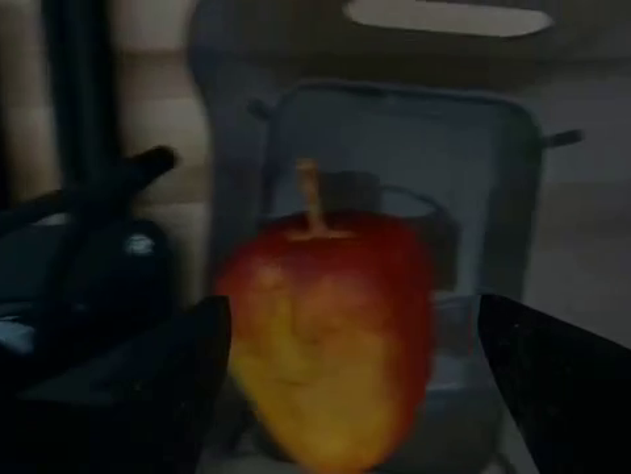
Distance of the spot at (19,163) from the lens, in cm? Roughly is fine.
19 cm.
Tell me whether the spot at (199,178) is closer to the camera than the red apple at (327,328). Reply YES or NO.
NO.
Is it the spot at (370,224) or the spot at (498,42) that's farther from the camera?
The spot at (498,42).
